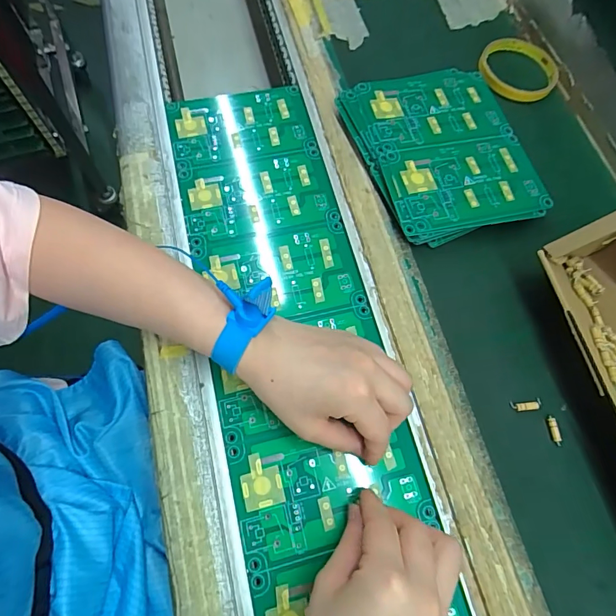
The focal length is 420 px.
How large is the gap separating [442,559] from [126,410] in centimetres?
32.9

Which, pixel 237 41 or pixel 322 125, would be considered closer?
pixel 322 125

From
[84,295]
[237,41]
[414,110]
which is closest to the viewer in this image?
[84,295]

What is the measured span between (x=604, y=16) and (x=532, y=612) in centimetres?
199.5

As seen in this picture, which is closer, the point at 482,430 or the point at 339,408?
the point at 339,408

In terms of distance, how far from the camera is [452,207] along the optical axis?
1.188 ft

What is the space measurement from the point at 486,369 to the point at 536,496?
0.312ft

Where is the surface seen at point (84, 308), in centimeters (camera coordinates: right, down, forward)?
(-16.4, 0.1, 31.0)

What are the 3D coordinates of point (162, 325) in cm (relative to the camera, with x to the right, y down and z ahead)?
(-10.1, 1.2, 29.3)

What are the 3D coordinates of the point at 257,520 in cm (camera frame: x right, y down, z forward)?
(-3.5, 14.9, 29.5)

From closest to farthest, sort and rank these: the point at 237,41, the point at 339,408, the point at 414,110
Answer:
the point at 339,408
the point at 414,110
the point at 237,41

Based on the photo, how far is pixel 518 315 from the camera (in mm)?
354

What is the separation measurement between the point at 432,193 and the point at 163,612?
0.447 metres

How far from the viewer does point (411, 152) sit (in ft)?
1.243

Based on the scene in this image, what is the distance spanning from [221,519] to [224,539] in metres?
0.013

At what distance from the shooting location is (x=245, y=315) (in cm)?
27.4

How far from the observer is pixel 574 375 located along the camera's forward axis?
329mm

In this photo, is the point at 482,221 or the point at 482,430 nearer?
the point at 482,430

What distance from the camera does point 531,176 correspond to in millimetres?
385

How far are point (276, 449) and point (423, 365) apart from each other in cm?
13.0

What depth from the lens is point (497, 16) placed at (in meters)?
0.495

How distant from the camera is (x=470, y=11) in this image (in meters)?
0.491

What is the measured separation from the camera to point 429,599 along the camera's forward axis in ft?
0.718
